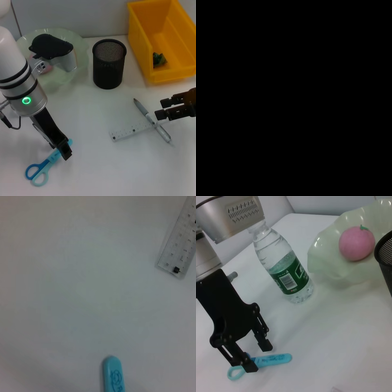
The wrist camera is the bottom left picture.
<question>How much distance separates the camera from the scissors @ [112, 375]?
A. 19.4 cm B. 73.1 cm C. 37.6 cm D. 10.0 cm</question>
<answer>A</answer>
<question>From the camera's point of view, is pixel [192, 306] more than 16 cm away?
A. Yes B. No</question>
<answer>A</answer>
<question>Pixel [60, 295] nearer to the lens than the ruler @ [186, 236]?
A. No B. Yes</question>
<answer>B</answer>
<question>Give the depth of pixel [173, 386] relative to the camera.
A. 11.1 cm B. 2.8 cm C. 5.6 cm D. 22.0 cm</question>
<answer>D</answer>
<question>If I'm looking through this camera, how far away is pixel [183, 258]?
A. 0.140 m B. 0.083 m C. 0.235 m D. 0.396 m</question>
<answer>C</answer>
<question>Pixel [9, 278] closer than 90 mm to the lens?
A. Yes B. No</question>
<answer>B</answer>
